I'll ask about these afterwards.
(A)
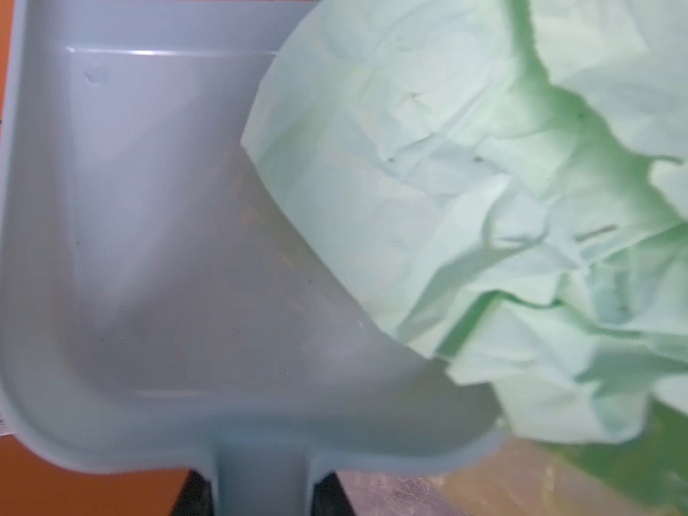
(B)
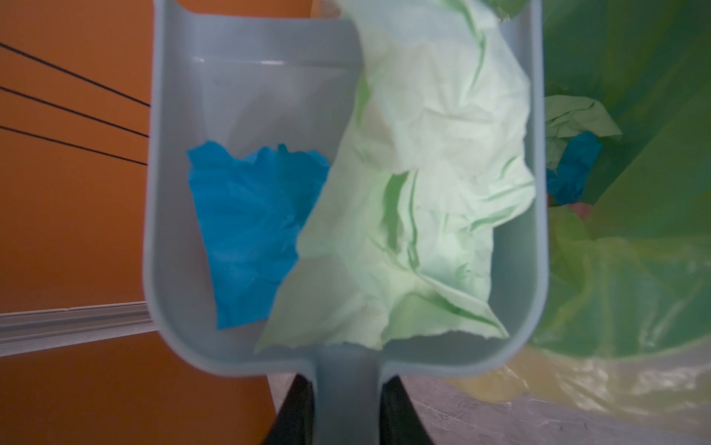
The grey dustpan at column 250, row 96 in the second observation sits 3.9 inches from the camera.
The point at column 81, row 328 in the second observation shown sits 17.0 inches from the camera.
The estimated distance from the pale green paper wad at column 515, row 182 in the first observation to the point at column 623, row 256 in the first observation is 0.8 inches.
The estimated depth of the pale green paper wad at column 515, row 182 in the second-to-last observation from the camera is 3.0 inches.
